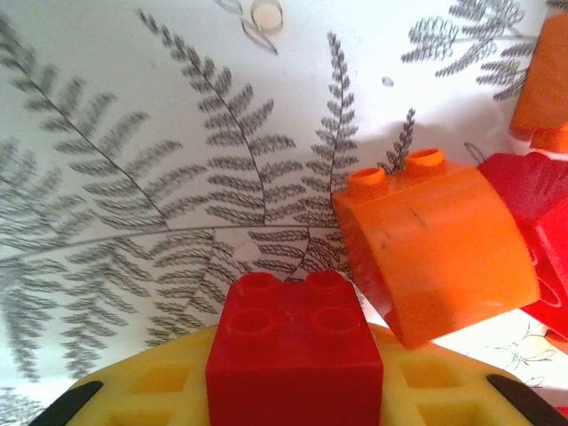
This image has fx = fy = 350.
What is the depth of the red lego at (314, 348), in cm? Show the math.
Physical size ≈ 3.1 cm
Edge pixels: (211, 348), (377, 348)
Apparent size = 377 - 211 = 166 px
Distance = focal length * physical size / apparent size = 350 * 3.1 / 166 = 6.5 cm
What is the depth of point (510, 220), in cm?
7.0
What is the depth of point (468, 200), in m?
0.07
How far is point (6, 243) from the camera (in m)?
0.08
